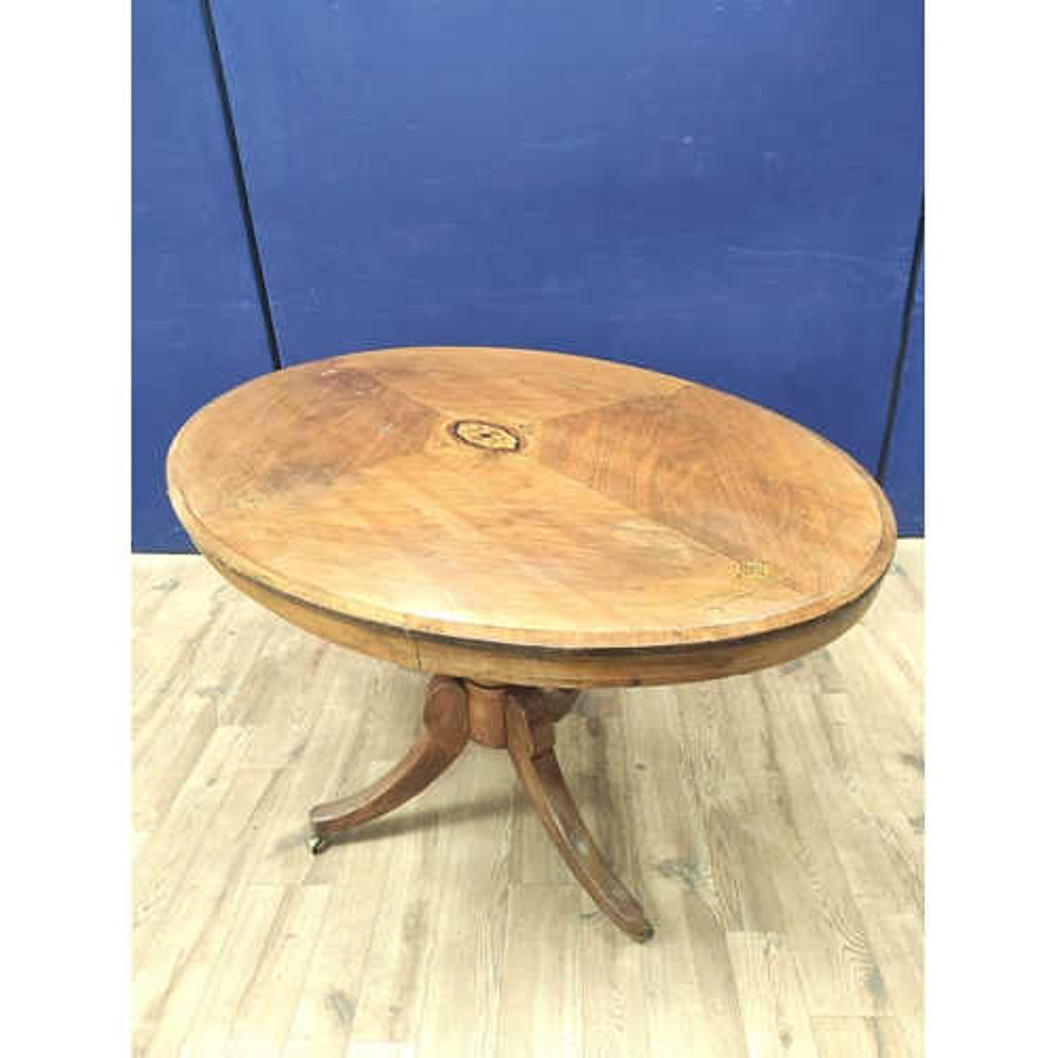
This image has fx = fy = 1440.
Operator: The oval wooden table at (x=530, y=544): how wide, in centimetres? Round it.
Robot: 103 centimetres.
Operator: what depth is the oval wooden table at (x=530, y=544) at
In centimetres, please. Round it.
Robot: 199 centimetres.
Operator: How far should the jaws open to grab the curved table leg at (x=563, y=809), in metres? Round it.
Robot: 0.06 metres.
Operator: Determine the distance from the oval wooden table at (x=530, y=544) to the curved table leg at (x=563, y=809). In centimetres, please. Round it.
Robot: 57 centimetres.
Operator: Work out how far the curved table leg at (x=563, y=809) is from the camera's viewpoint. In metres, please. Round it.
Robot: 2.35 metres.
